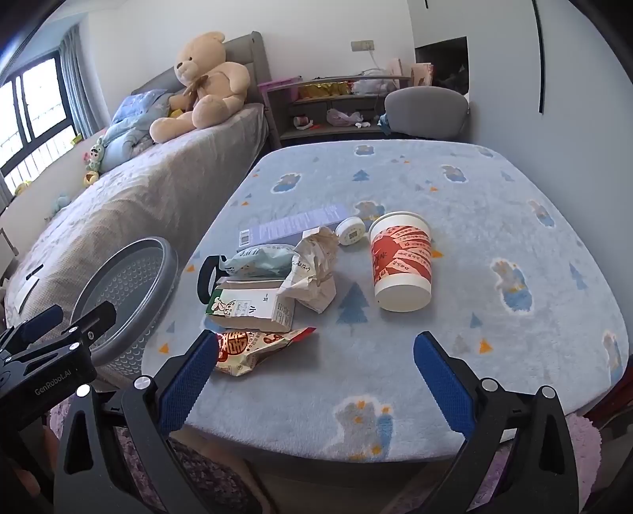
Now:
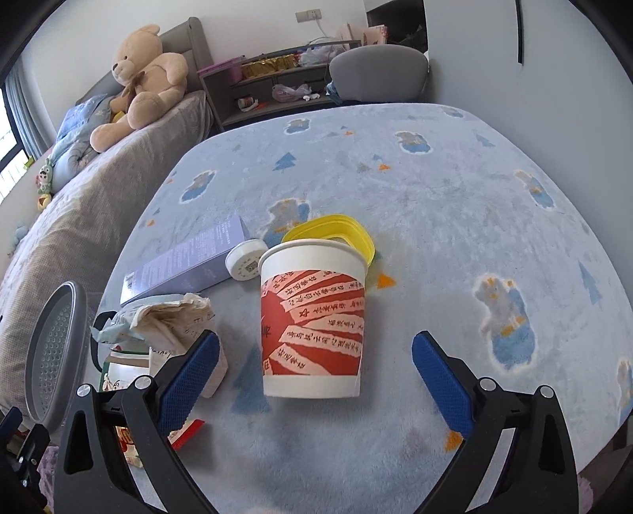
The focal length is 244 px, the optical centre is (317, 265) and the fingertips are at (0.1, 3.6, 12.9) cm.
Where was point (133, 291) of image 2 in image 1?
[251, 241]
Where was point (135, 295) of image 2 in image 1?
[257, 243]
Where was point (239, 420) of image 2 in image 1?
[343, 328]
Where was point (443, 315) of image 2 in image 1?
[472, 276]
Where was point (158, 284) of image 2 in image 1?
[279, 237]
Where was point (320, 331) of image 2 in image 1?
[415, 253]
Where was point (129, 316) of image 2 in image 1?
[268, 248]
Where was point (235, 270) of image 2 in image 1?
[342, 235]
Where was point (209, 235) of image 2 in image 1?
[320, 212]
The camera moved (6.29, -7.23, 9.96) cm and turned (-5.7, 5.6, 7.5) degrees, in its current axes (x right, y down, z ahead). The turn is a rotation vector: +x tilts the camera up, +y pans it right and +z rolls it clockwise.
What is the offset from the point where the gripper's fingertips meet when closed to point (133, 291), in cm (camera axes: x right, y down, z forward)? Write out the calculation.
In image 1: (251, 241)
Lens distortion: too large to triangulate
Depth: about 18.6 cm
Right of the camera: about -17.9 cm
Down from the camera: about 2.6 cm
Offset = (right, down, depth) - fingertips = (-17.9, 2.6, 18.6) - (0.1, 3.6, 12.9) = (-18.0, -1.0, 5.7) cm
Would closing now pinch that exact spot? no
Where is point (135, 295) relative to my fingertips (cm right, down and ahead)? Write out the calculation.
In image 1: (257, 243)
Lens distortion: too large to triangulate
Depth: about 18.3 cm
Right of the camera: about -17.3 cm
Down from the camera: about 2.9 cm
Offset = (right, down, depth) - fingertips = (-17.3, 2.9, 18.3) - (0.1, 3.6, 12.9) = (-17.4, -0.7, 5.4) cm
Would closing now pinch that exact spot? no
